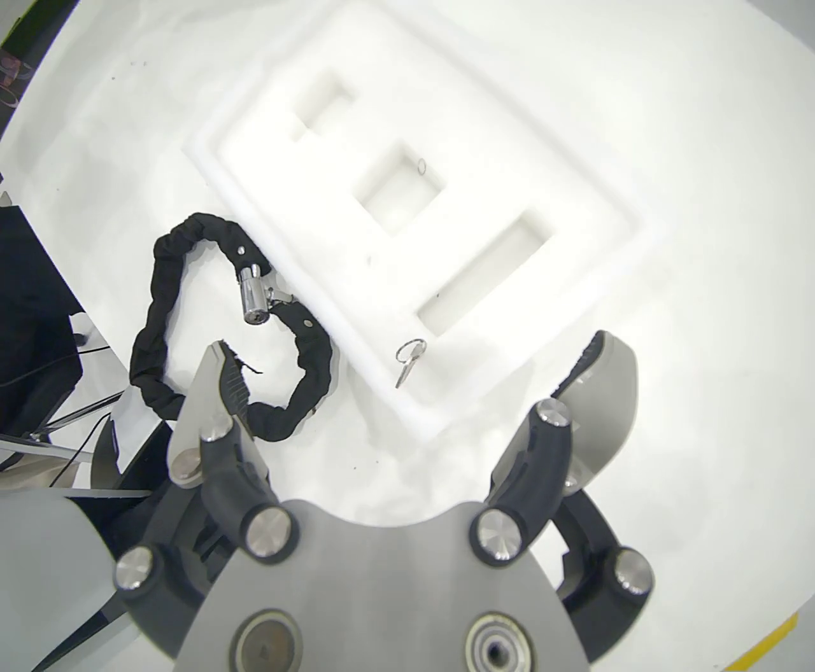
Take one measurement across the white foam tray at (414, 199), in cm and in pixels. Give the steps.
Physical size ≈ 20.6 cm
Edges: (292, 289), (524, 91)
Size in the image = √((524 − 292)² + (289 − 91)²) = 305 px
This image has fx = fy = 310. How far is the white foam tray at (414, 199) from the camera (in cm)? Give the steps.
Depth = focal length × physical size ÷ size in the image = 310 × 20.6 ÷ 305 = 20.9 cm
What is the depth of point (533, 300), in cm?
19.1
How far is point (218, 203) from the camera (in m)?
0.285
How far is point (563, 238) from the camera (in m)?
0.185
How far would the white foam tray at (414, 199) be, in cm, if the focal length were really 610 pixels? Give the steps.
Depth = focal length × physical size ÷ size in the image = 610 × 20.6 ÷ 305 = 41.2 cm
